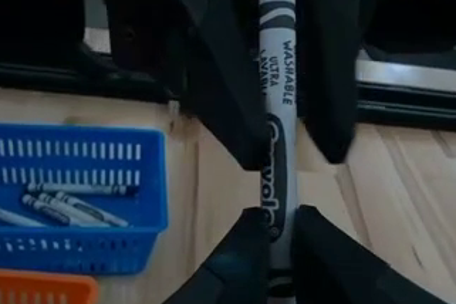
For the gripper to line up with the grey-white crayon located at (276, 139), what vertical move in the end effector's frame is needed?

Up 0.022 m

